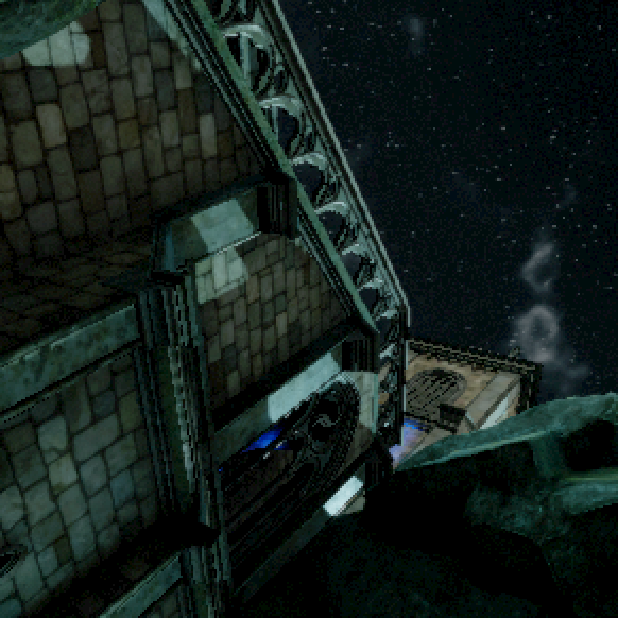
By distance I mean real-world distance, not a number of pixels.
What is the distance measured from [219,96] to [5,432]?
5136mm

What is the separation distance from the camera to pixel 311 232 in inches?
439

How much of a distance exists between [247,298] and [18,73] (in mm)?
4592

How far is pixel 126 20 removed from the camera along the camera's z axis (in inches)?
298

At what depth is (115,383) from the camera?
6.86 metres

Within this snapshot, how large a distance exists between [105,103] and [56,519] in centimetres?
441

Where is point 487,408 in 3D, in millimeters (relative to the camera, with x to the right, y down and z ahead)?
(6272, 3683, 24551)

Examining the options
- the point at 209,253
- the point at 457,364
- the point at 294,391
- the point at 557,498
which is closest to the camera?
the point at 209,253

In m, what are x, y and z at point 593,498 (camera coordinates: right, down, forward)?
(3.68, 2.51, 8.95)

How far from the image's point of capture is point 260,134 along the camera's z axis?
956 centimetres

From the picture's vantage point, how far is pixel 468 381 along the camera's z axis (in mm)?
26519

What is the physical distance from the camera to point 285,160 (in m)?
10.1

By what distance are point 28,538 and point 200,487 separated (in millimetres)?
2523

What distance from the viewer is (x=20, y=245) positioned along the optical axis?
683 cm

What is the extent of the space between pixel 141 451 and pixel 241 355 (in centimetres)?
323

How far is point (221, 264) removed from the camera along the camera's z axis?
31.5 feet

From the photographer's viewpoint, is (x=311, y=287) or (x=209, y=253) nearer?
(x=209, y=253)

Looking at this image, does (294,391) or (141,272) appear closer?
(141,272)

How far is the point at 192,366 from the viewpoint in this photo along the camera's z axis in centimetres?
883

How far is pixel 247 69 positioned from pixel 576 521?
927 cm

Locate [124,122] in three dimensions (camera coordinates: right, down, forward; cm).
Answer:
(-207, -201, 774)

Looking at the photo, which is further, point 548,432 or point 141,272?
point 548,432

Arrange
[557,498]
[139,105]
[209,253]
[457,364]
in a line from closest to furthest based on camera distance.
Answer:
[139,105]
[209,253]
[557,498]
[457,364]
